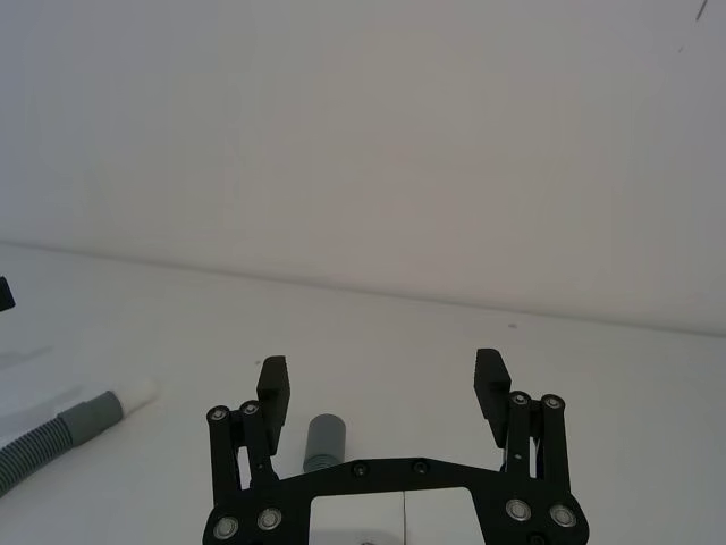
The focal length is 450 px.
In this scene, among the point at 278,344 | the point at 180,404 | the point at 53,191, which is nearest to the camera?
the point at 180,404

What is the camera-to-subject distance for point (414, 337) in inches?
17.88

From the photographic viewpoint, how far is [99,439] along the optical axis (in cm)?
33.5

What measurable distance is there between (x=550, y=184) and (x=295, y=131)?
29.3 cm

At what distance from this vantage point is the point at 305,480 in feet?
0.367

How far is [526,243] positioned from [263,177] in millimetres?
328

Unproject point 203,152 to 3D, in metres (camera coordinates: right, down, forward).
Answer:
(-0.205, -0.152, 0.563)

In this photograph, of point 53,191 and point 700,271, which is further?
point 53,191

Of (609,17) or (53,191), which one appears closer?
(609,17)

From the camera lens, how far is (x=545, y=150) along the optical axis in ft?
1.529

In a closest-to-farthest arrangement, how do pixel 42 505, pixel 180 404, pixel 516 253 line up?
pixel 42 505 → pixel 180 404 → pixel 516 253

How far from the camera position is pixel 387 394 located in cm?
37.8

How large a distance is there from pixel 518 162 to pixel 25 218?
0.688m

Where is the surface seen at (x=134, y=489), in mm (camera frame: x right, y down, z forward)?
(-154, 145, 294)

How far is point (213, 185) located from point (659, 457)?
1.798 feet

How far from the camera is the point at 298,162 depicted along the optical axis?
0.536 meters

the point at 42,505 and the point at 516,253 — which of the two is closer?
the point at 42,505

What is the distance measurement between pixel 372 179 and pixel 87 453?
1.238ft

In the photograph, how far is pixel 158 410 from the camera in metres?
0.363

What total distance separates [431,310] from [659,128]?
293 millimetres

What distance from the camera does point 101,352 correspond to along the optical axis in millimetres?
437

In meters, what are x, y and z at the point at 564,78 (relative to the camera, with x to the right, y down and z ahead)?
(0.196, -0.191, 0.436)

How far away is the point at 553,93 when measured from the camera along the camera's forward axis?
442 mm
